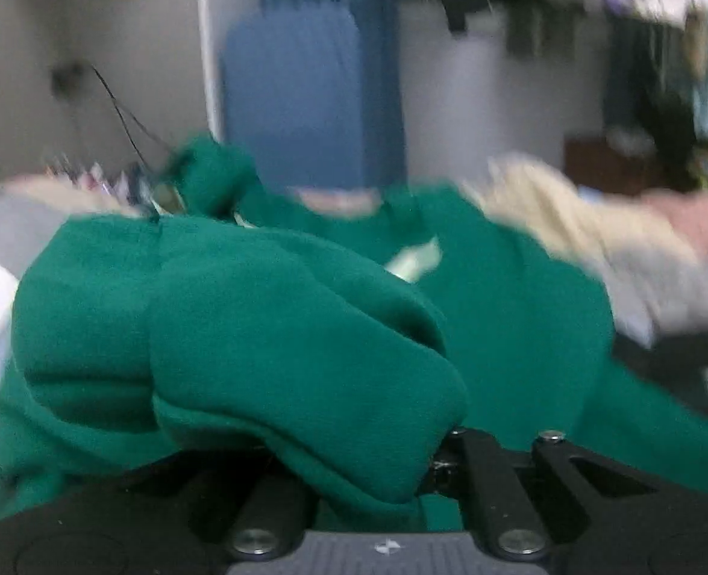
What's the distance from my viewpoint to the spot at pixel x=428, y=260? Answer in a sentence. From the viewpoint of this photo, the spot at pixel x=428, y=260 is 1.3 feet away.
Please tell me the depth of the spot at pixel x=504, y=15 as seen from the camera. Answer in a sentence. The camera sees the spot at pixel x=504, y=15 at a depth of 5.3 feet.
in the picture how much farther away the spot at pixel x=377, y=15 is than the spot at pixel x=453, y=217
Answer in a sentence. The spot at pixel x=377, y=15 sits deeper in the scene than the spot at pixel x=453, y=217, by 4.0 feet.
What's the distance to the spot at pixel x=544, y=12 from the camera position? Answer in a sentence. The spot at pixel x=544, y=12 has a depth from the camera of 4.5 feet.
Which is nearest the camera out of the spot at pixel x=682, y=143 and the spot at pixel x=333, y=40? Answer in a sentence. Checking the spot at pixel x=682, y=143 against the spot at pixel x=333, y=40, the one with less depth is the spot at pixel x=333, y=40.
